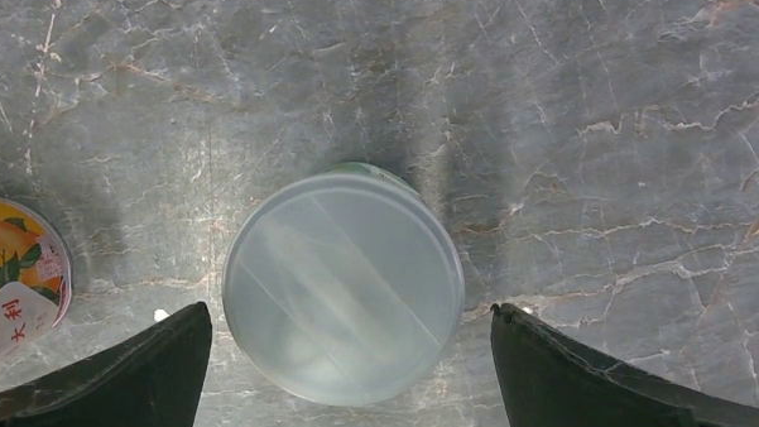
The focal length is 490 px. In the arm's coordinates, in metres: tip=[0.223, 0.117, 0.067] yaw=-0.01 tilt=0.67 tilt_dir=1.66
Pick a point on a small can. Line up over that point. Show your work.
Small can: at (10, 260)
Going straight down, the gripper lands at: (348, 321)
Gap right in the picture ≈ -0.127 m
Gap up in the picture ≈ 0.011 m
Picture right, in the arm's axes = (cos(yaw), sin(yaw)) = (cos(-0.01), sin(-0.01)) = (1.000, -0.010)
Picture up, in the arm's axes = (-sin(yaw), cos(yaw)) = (0.010, 1.000)
Move = gap right × picture right + gap up × picture up = -0.127 × (1.000, -0.010) + 0.011 × (0.010, 1.000) = (-0.127, 0.012) m
Goal = tip + move = (0.223, 0.117) + (-0.127, 0.012) = (0.096, 0.129) m
Length of the move = √((-0.127)² + 0.012²) = 0.128 m
Lined up to begin with (within 0.02 m)? 0.128 ≥ 0.02, so no
